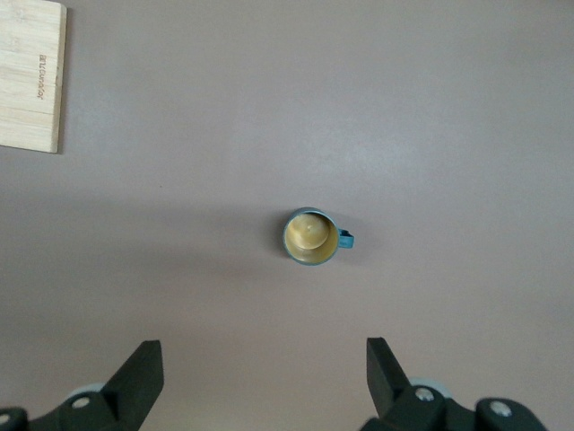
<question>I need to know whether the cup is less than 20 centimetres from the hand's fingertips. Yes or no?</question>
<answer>No.</answer>
